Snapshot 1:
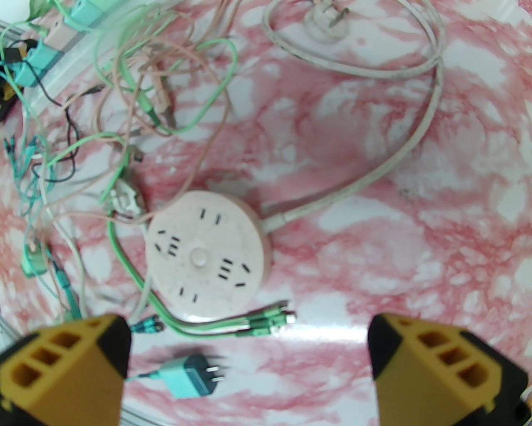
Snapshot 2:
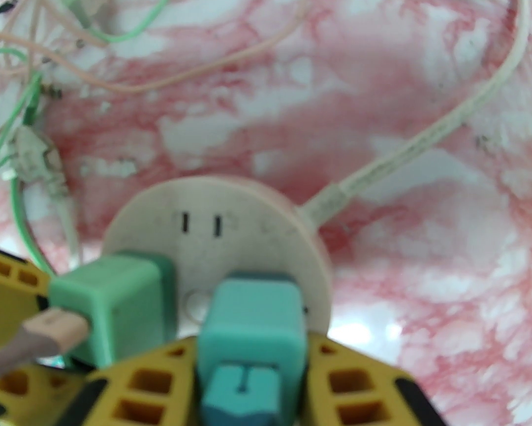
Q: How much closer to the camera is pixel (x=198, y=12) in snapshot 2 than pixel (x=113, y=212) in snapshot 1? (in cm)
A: 11.7 centimetres
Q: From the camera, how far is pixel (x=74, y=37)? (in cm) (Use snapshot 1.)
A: about 24.6 centimetres
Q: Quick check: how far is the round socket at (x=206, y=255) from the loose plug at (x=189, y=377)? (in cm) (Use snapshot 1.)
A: about 12.1 centimetres
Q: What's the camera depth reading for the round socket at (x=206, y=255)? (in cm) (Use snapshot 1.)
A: about 20.4 centimetres
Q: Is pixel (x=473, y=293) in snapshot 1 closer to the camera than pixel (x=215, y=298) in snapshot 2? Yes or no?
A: no
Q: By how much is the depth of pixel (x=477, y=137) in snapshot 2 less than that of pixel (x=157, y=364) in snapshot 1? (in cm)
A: 12.0 centimetres
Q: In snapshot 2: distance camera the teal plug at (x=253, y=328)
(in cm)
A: about 7.1 centimetres
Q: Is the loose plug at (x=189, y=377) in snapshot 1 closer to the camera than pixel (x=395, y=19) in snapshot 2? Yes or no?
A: no
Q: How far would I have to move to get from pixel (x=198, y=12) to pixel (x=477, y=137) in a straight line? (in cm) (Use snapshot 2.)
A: about 15.4 centimetres
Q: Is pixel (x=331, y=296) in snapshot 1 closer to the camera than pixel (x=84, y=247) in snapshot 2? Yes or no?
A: no
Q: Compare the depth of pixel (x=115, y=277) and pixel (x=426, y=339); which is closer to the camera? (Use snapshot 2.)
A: pixel (x=115, y=277)
